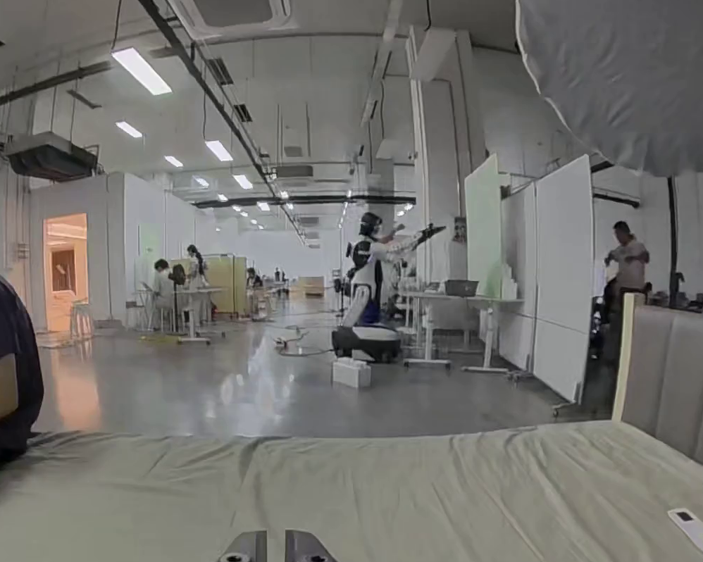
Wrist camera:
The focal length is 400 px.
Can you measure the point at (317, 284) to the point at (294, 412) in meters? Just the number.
4.57
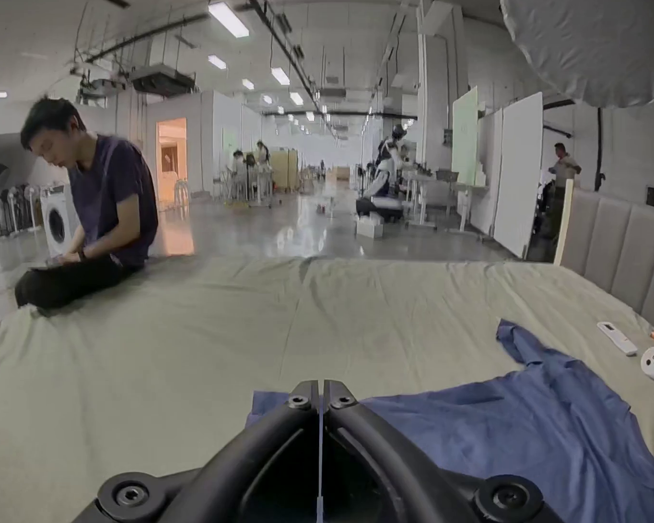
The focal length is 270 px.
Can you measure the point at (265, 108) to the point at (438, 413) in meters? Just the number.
8.26
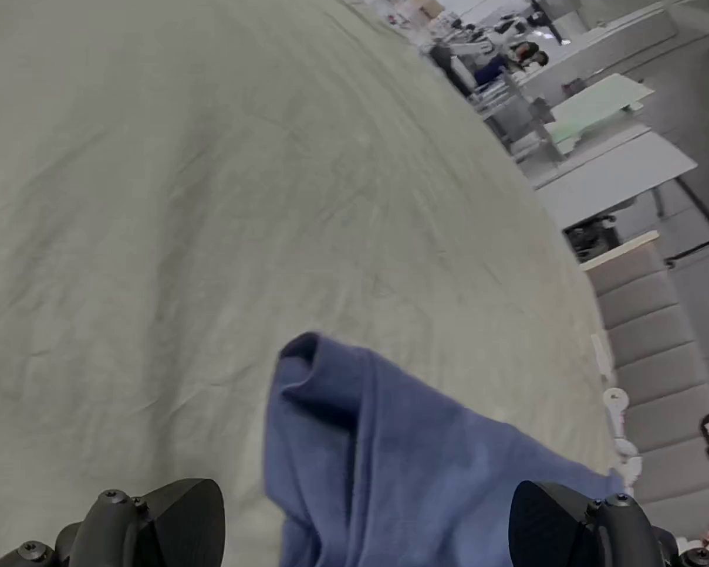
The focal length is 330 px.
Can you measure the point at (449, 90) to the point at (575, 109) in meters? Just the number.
4.10
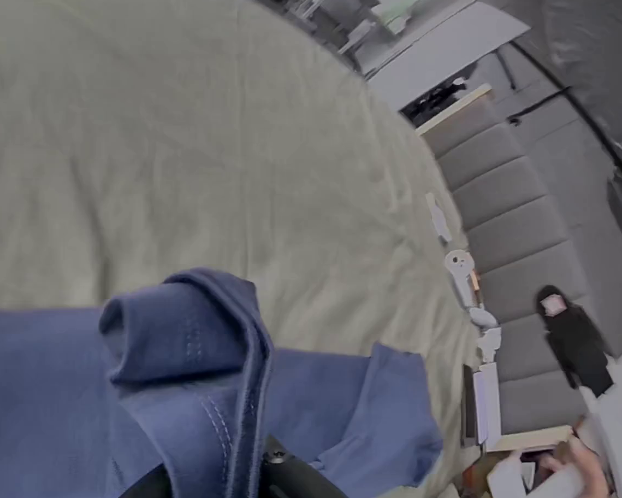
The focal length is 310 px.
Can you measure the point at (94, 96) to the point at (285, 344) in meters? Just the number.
0.27
